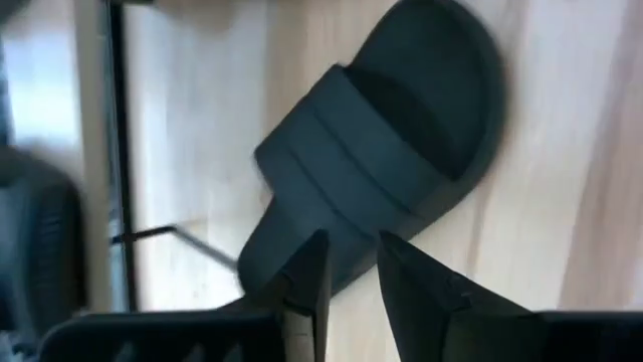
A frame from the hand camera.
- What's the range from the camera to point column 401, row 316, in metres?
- 0.081 metres
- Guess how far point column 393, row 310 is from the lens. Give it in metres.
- 0.087 metres
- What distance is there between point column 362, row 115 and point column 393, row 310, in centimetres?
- 13.0 centimetres
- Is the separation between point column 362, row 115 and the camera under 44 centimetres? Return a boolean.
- true
